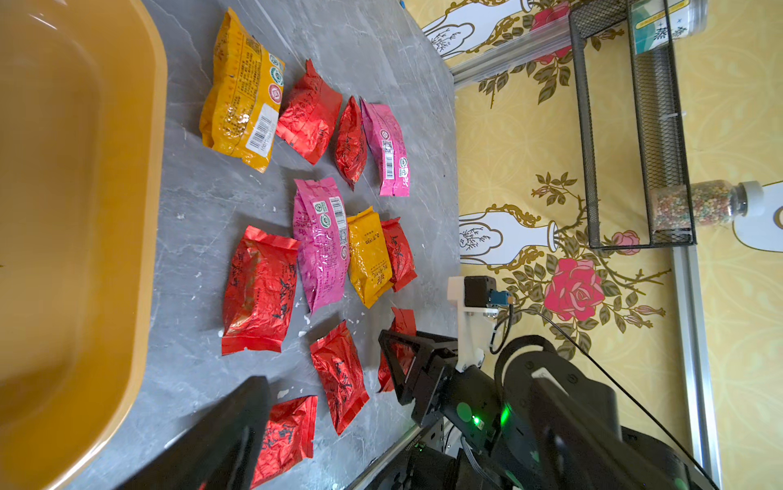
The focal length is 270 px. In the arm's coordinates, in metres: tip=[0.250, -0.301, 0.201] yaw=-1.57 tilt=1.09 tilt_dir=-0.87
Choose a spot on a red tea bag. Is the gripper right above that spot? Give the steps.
Red tea bag: pixel (332, 351)
Spot straight below the gripper: (178, 332)
Offset right in the image ≈ 0.137 m
Offset up in the image ≈ -0.037 m
Image right, in the arm's axes = (cos(yaw), sin(yaw)) = (cos(-1.57), sin(-1.57)) = (0.001, -1.000)
Image up, in the arm's axes = (-sin(yaw), cos(yaw)) = (1.000, 0.001)
Move = offset right × image right + offset up × image up = 0.137 × (0.001, -1.000) + (-0.037) × (1.000, 0.001) = (-0.037, -0.137) m
Goal = tip + move = (0.250, -0.301) + (-0.037, -0.137) = (0.213, -0.438) m
Length of the move = √((-0.037)² + (-0.137)²) = 0.142 m
Lined up (within 0.02 m)? 0.142 ≥ 0.02, so no
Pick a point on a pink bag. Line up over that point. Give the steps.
Pink bag: pixel (319, 211)
Spot straight below the gripper: (178, 332)
Offset right in the image ≈ 0.099 m
Offset up in the image ≈ 0.100 m
Image right, in the arm's axes = (cos(yaw), sin(yaw)) = (cos(-1.57), sin(-1.57)) = (0.001, -1.000)
Image up, in the arm's axes = (-sin(yaw), cos(yaw)) = (1.000, 0.001)
Move = offset right × image right + offset up × image up = 0.099 × (0.001, -1.000) + 0.100 × (1.000, 0.001) = (0.100, -0.099) m
Goal = tip + move = (0.250, -0.301) + (0.100, -0.099) = (0.350, -0.400) m
Length of the move = √(0.100² + (-0.099)²) = 0.141 m
Already lined up (within 0.02 m)? 0.141 ≥ 0.02, so no
